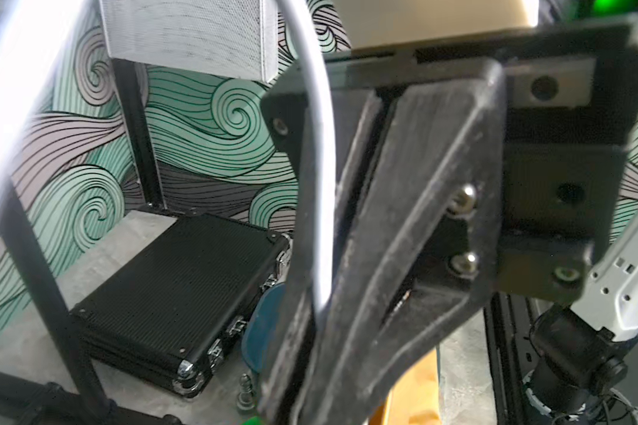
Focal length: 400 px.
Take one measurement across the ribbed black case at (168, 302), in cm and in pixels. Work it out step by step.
Physical span ~ 28.2 cm
Opposite edges: (124, 371), (224, 218)
Span in pixels = sqrt((224 - 124)**2 + (371 - 218)**2) = 183 px
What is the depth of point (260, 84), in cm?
70.2
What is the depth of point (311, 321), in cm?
8.5
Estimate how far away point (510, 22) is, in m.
0.10
